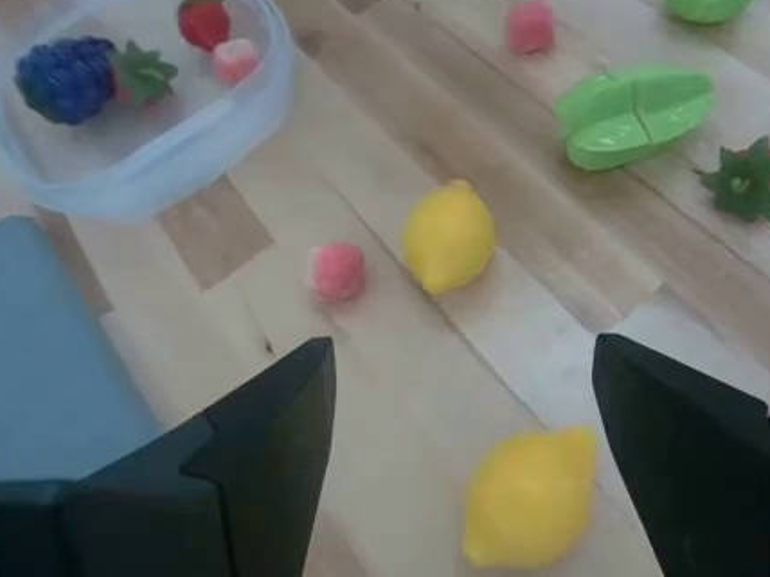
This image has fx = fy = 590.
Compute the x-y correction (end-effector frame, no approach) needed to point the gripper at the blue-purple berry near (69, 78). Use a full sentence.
For a straight-on approach to the blue-purple berry near (69, 78), shift the end effector 21.2 cm to the left and 3.4 cm up.

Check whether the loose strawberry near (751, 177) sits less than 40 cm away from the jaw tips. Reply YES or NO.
YES

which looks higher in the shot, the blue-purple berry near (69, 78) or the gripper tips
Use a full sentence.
The blue-purple berry near (69, 78) is higher in the shot.

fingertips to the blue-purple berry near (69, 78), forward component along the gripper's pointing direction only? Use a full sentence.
The fingertips would come level with the blue-purple berry near (69, 78) after a forward move of 26.0 cm.

